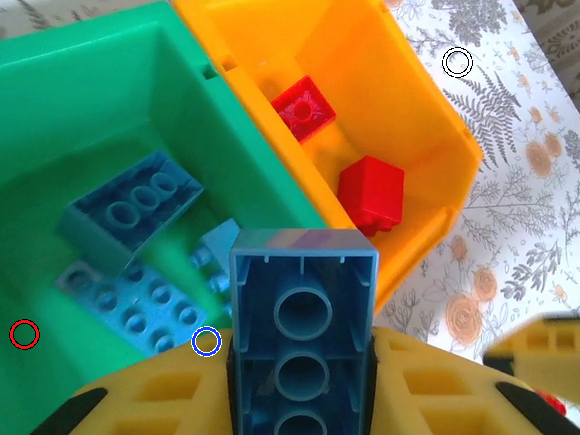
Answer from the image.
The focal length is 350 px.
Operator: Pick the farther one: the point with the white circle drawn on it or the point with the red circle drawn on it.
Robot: point with the white circle drawn on it
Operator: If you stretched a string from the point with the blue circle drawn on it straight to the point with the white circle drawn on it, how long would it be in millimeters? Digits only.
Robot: 379
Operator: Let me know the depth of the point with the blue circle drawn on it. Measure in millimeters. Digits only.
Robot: 83
